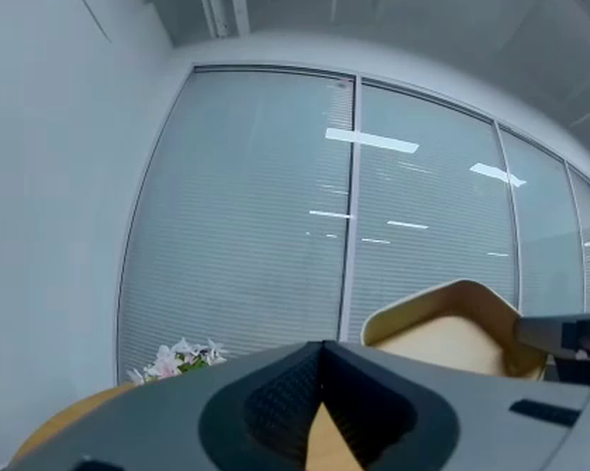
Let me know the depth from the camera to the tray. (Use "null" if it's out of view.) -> 0.158 m
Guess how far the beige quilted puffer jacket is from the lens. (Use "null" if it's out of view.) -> null
